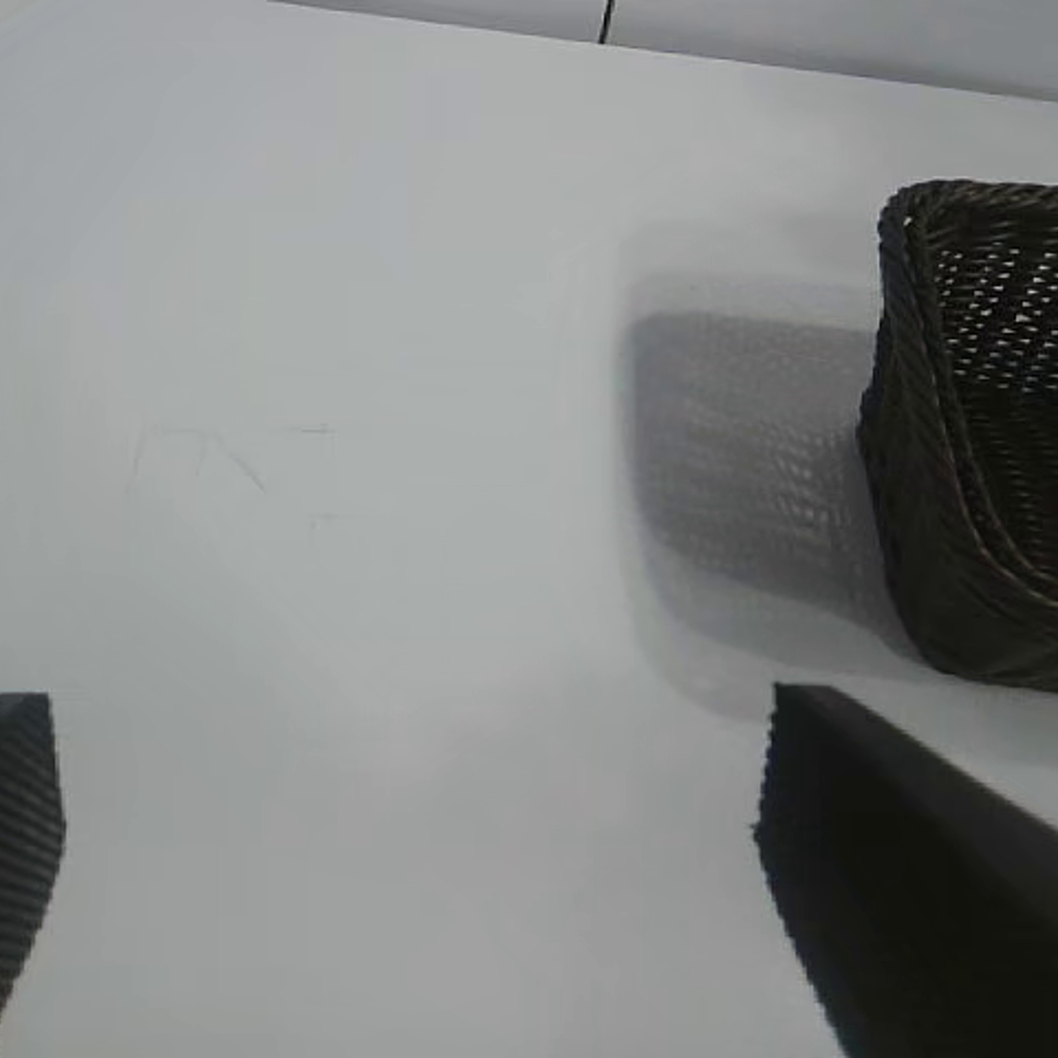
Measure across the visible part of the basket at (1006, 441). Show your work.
Actual size ≈ 19.5 cm
Edge pixels: (985, 184), (985, 682)
Apparent size = 682 - 184 = 498 px
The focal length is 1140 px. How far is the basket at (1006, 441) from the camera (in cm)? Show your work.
Depth = focal length × actual size / apparent size = 1140 × 19.5 / 498 = 44.6 cm
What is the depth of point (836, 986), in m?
0.109
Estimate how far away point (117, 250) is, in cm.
50.7
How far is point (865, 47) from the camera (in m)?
0.680
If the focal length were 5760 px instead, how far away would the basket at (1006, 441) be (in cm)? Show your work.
Depth = focal length × actual size / apparent size = 5760 × 19.5 / 498 = 225.5 cm
